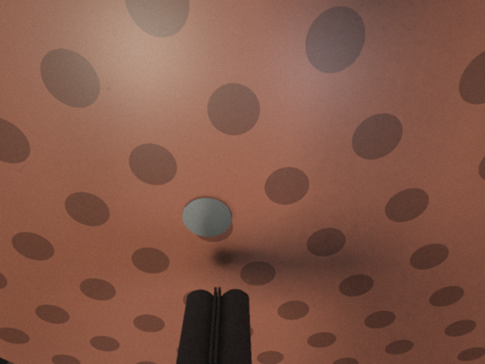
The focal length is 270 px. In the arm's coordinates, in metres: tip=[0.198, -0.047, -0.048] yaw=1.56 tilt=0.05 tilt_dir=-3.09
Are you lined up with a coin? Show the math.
Coin: at (207, 216)
Spot straight below the gripper: (221, 258)
Offset right in the image ≈ -0.006 m
Offset up in the image ≈ 0.032 m
Image right, in the arm's axes = (cos(yaw), sin(yaw)) = (cos(1.56), sin(1.56)) = (0.011, 1.000)
Image up, in the arm's axes = (-sin(yaw), cos(yaw)) = (-1.000, 0.011)
Move = offset right × image right + offset up × image up = -0.006 × (0.011, 1.000) + 0.032 × (-1.000, 0.011) = (-0.032, -0.006) m
Target = tip + move = (0.198, -0.047) + (-0.032, -0.006) = (0.166, -0.053) m
Distance to move = √((-0.032)² + (-0.006)²) = 0.033 m
Lined up (within 0.02 m)? 0.033 ≥ 0.02, so no
